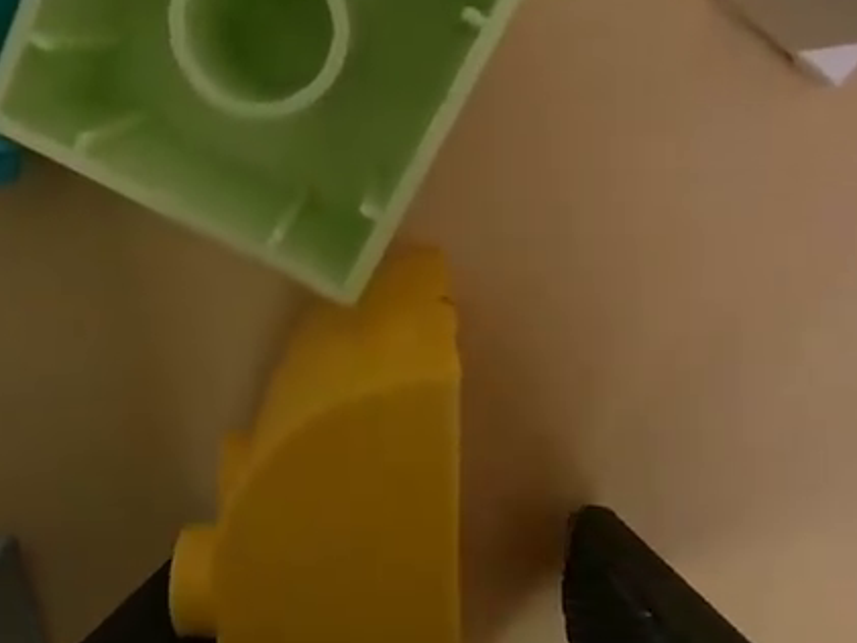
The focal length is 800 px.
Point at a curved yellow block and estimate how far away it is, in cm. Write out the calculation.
Pixel: (322, 582)
Endpoints: (224, 502), (456, 502)
Size in the image = 456 - 224 = 232 px
True size: about 1.8 cm
Distance = focal length * true size / size in the image = 800 * 1.8 / 232 = 6.2 cm
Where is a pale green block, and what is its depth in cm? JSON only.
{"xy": [271, 1], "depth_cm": 6.9}
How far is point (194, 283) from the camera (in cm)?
8.9
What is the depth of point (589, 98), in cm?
8.1
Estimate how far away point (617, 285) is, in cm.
8.7
